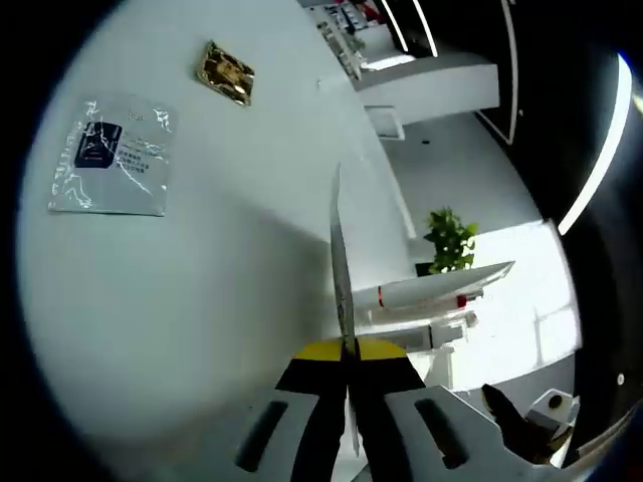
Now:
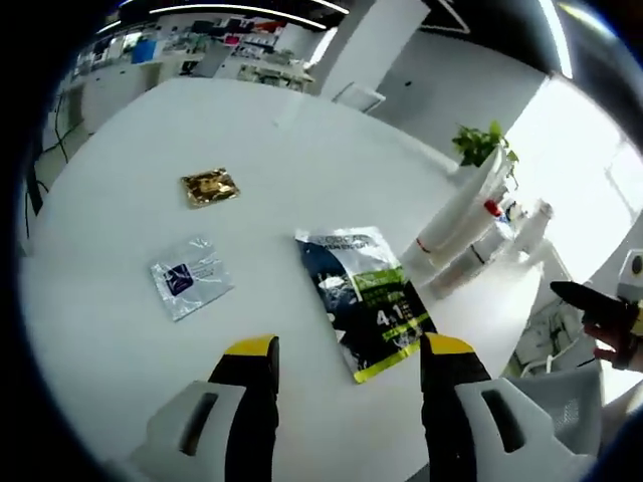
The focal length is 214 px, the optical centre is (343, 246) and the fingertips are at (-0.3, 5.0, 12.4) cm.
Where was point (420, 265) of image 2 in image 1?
[361, 312]
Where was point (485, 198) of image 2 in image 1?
[462, 293]
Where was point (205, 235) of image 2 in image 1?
[177, 116]
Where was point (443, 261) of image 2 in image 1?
[382, 321]
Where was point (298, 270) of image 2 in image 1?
[245, 247]
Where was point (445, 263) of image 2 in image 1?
[384, 324]
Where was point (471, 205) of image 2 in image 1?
[450, 293]
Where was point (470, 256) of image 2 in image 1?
[424, 336]
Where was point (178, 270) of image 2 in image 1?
[109, 131]
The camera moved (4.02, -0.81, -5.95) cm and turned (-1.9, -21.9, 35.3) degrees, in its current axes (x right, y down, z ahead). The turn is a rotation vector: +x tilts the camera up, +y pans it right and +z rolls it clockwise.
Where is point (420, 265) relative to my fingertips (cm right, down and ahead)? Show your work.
Match in image 1: (361, 312)
Lens distortion: small
With the camera's turn undone = (361, 312) rotated by (1.9, 21.9, -35.3) degrees = (485, 261)
Parallax in x = 485 - 420 = 65 px
Pixels from centre = 485 - 343 = 142 px
Depth = (focal length × move right - pixels from centre × move ahead) / parallax = (214 × 4.02 - 142 × (-5.95)) / 65 = (860.28 - (-844.9)) / 65 = 1705.18 / 65 = 26.2 cm
Right of the camera ≈ 10.0 cm
Down from the camera ≈ 2.4 cm
From the fingertips = (right, down, depth) - fingertips = (10.0, 2.4, 26.2) - (-0.3, 5.0, 12.4) = (10.3, -2.6, 13.8) cm
Would closing now pinch that exact spot? no
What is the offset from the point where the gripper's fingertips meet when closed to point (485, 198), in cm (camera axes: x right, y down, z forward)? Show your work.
Match in image 1: (462, 293)
Lens distortion: noticeable, but triangulation still works here
With the camera's turn undone = (462, 293) rotated by (1.9, 21.9, -35.3) degrees = (608, 164)
Parallax in x = 608 - 485 = 123 px
Pixels from centre = 608 - 343 = 265 px
Depth = (focal length × move right - pixels from centre × move ahead) / parallax = (214 × 4.02 - 265 × (-5.95)) / 123 = (860.28 - (-1576.75)) / 123 = 2437.03 / 123 = 19.8 cm
Right of the camera ≈ 16.2 cm
Down from the camera ≈ -5.5 cm
From the fingertips = (right, down, depth) - fingertips = (16.2, -5.5, 19.8) - (-0.3, 5.0, 12.4) = (16.5, -10.5, 7.4) cm
Would closing now pinch that exact spot? no
